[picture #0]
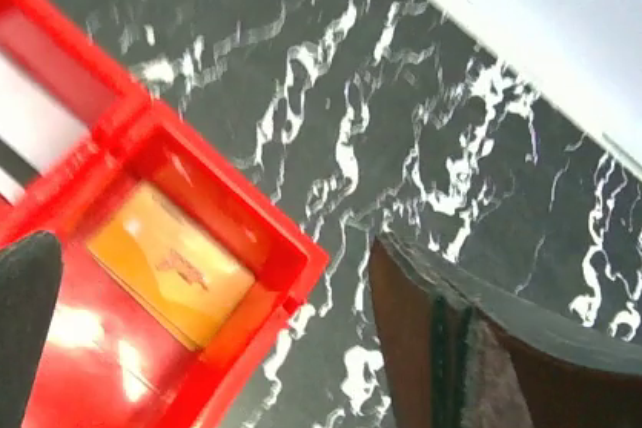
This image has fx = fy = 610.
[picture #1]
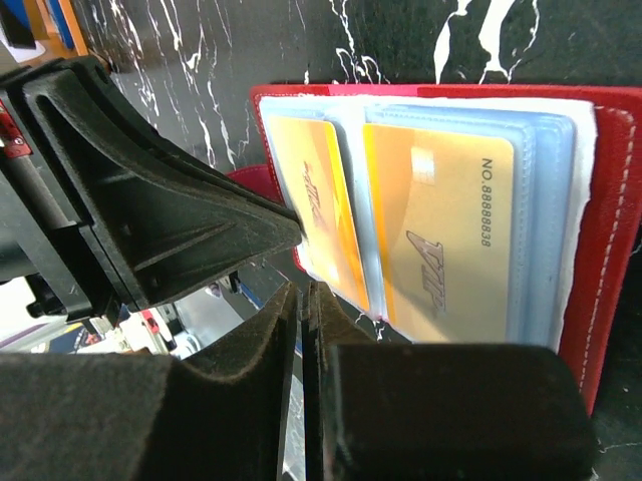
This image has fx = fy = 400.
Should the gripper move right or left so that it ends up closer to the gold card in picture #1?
Right.
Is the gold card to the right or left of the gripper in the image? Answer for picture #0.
Left.
